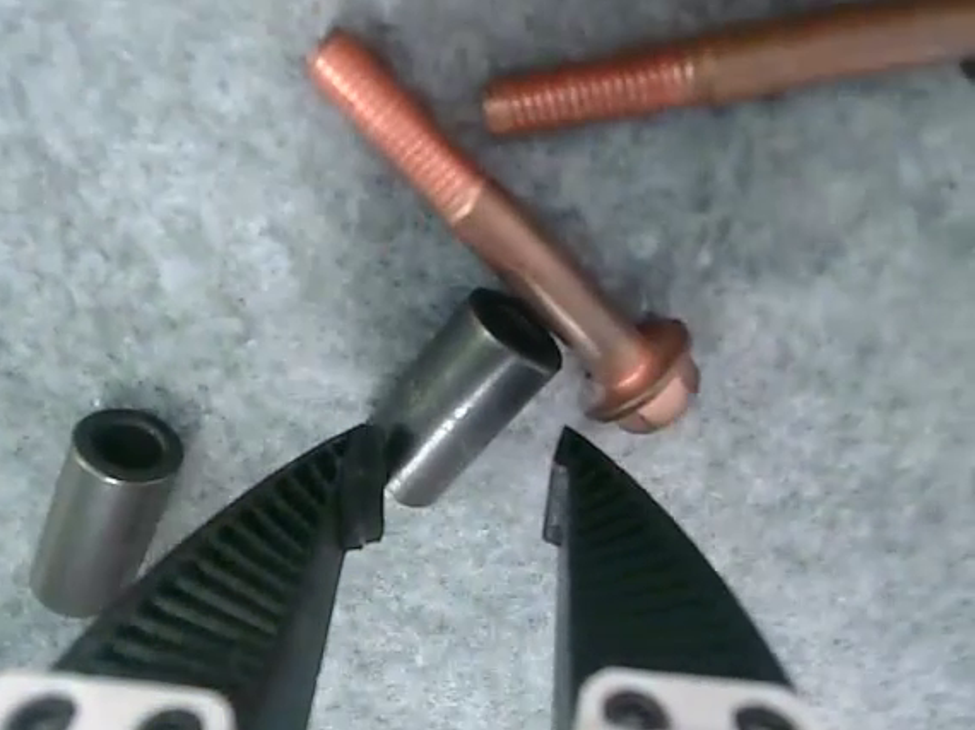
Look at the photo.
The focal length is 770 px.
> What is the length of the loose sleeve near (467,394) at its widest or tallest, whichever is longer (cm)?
Roughly 3.2 cm.
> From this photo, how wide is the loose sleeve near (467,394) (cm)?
1.6 cm or so.
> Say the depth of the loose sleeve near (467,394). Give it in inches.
Maybe 4.3 in.
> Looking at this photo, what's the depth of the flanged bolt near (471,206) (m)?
0.109 m.
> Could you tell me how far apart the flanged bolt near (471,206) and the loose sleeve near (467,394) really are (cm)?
Approximately 2.7 cm.
